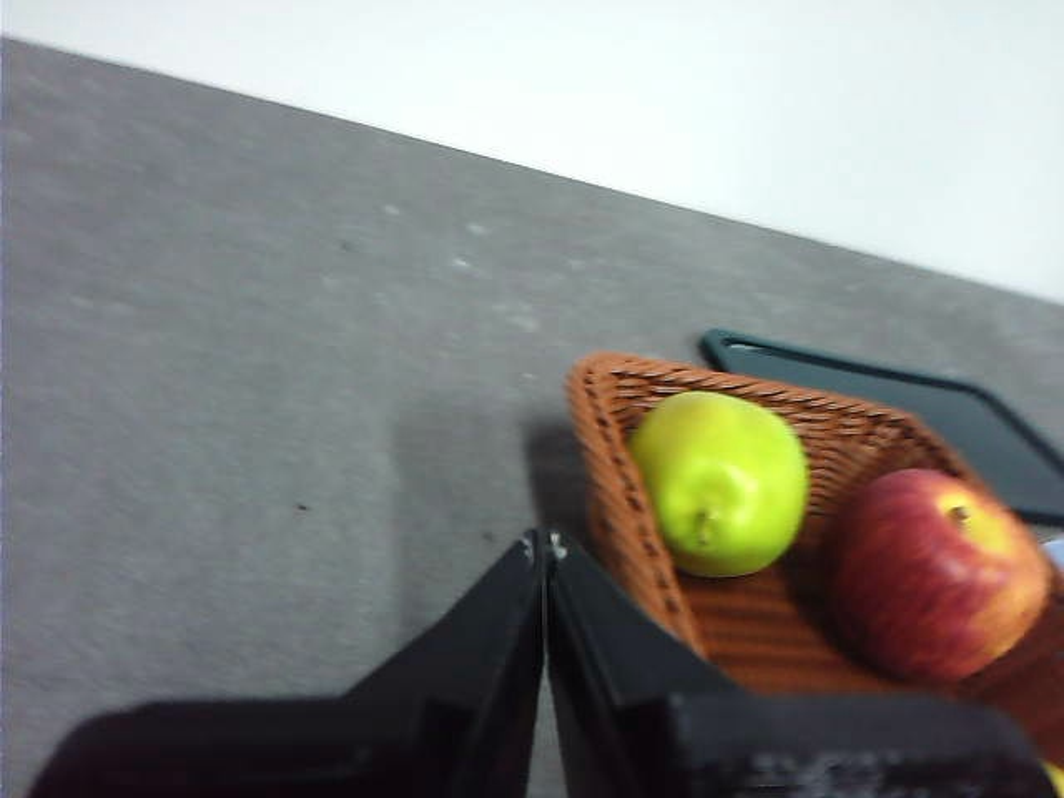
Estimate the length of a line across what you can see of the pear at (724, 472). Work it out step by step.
Real size ≈ 7.0 cm
Edge pixels: (695, 390), (759, 568)
Size in the image = √((759 − 695)² + (568 − 390)²) = 189 px
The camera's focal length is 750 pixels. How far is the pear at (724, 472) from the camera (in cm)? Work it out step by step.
Distance from the camera = focal length × real size / size in the image = 750 × 7.0 / 189 = 27.8 cm
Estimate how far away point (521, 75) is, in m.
0.708
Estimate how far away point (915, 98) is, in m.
0.790
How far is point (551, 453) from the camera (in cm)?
36.5
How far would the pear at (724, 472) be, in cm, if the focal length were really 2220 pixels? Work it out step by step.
Distance from the camera = focal length × real size / size in the image = 2220 × 7.0 / 189 = 82.2 cm
